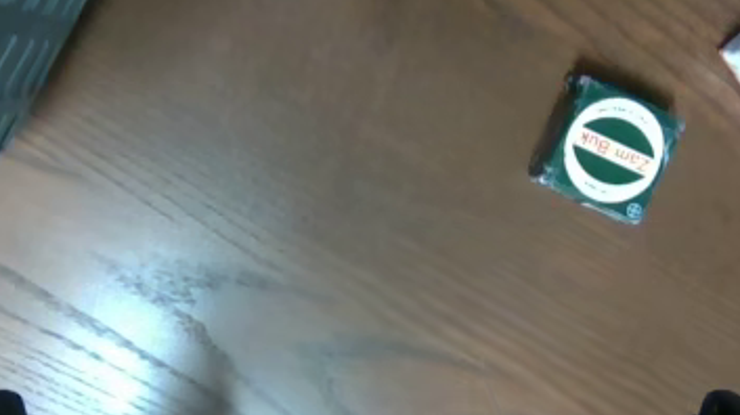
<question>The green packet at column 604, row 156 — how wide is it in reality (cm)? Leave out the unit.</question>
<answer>6.3</answer>
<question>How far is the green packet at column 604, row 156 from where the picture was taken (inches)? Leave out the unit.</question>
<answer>14.2</answer>
